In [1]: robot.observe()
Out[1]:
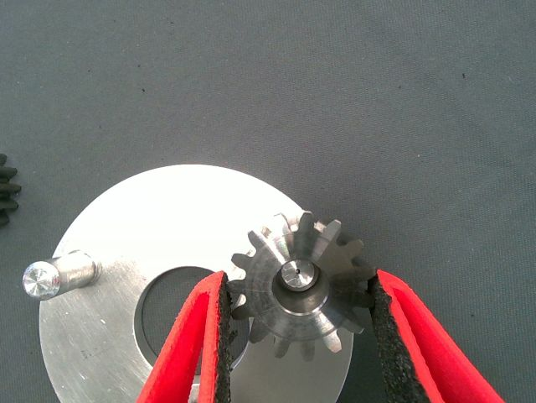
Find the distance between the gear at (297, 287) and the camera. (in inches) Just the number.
3.6
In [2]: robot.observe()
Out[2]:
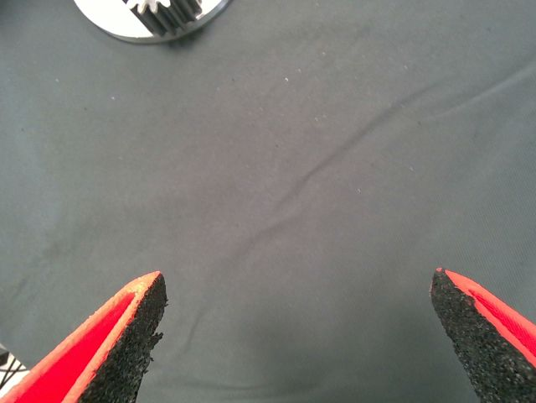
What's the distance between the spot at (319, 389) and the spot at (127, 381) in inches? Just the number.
5.6
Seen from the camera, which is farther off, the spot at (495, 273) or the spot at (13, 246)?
spot at (13, 246)
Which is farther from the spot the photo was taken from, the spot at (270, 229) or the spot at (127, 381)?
spot at (270, 229)
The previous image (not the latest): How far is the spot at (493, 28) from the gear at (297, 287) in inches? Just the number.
5.5
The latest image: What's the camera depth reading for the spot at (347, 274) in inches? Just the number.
7.3
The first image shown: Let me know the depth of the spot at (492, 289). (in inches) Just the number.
5.4
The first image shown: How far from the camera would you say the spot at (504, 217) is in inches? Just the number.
5.4
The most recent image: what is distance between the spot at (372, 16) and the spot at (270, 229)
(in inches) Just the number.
5.6
